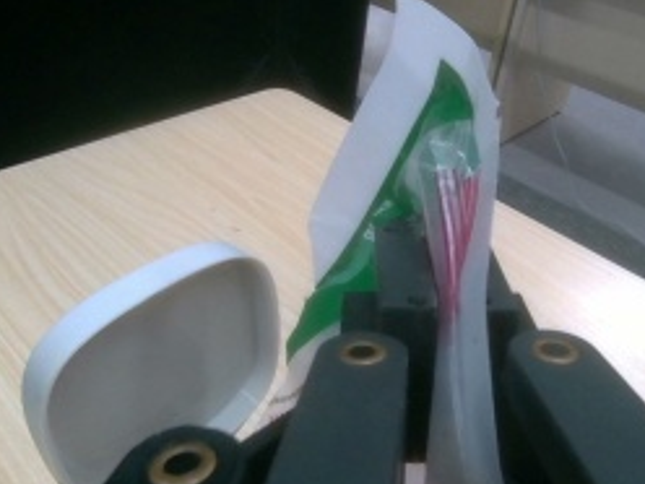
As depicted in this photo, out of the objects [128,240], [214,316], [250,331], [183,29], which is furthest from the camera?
[183,29]

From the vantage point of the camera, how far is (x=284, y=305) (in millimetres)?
396

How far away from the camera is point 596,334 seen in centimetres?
39.0

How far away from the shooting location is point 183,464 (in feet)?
0.201

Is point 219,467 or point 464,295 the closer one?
point 219,467

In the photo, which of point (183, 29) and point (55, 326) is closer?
point (55, 326)

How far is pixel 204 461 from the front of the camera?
0.060 meters

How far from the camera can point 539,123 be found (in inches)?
82.06

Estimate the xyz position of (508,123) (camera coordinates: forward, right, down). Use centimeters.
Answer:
(189.3, 64.4, -41.0)

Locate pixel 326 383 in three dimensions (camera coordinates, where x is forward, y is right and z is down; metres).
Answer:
(0.067, 0.001, 0.017)

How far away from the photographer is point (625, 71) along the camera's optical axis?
1.457m

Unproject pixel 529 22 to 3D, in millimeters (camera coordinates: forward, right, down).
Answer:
(1583, 606, -644)

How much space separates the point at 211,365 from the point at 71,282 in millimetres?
253

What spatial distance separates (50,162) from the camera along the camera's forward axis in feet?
1.673

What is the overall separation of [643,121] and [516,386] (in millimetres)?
2578

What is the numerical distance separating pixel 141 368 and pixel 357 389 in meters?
0.108

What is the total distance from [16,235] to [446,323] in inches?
16.85

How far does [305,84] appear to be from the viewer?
1363mm

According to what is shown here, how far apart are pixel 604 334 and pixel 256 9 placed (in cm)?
98.3

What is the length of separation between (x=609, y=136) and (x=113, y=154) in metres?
2.066

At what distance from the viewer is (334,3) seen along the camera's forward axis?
4.235 ft

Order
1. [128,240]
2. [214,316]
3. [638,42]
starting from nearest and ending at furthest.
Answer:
[214,316]
[128,240]
[638,42]

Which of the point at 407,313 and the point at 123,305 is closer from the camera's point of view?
the point at 407,313
